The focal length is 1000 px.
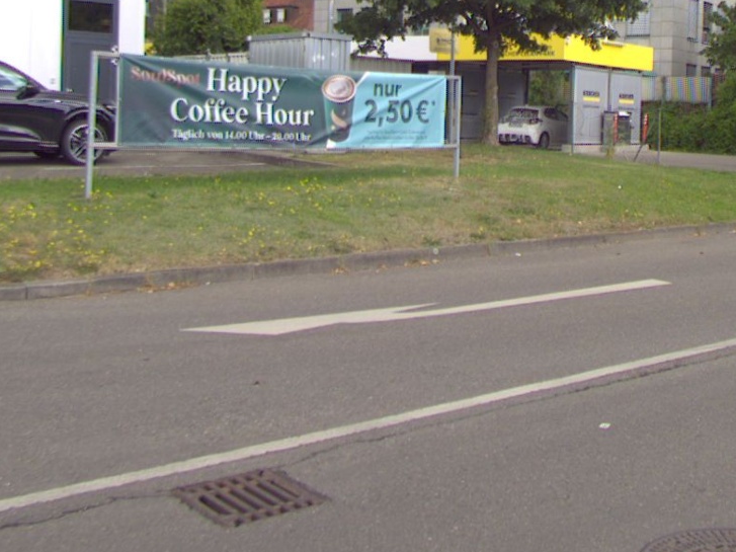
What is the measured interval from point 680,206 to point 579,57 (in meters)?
17.4

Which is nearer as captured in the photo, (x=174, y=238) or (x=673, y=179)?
(x=174, y=238)

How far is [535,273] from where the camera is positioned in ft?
32.3

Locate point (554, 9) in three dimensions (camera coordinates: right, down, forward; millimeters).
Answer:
(4053, -5537, 21150)

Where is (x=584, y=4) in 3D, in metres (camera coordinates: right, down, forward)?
(3.99, -4.79, 17.89)

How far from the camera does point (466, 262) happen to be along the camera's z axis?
10.4 m

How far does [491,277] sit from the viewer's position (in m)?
9.56

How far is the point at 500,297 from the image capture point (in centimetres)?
863

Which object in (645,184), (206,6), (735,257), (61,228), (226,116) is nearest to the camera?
(61,228)

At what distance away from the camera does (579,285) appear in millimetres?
9363

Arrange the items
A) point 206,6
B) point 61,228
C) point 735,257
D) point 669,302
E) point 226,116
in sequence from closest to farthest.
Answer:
point 669,302 → point 61,228 → point 735,257 → point 226,116 → point 206,6

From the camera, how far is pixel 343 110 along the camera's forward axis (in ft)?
42.7

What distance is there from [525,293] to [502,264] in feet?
4.63

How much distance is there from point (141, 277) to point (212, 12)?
696 inches

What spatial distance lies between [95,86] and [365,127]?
3.79 meters

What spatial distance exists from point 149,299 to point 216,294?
21.9 inches

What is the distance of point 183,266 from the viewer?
8910mm

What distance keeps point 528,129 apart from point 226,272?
965 inches

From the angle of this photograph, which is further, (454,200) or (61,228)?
(454,200)

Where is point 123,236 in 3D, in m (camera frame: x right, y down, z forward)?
(-2.27, -0.37, 9.55)

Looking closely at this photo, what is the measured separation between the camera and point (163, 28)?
27.4 metres

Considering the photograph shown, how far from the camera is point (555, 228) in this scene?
1209cm

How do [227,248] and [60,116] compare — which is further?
[60,116]
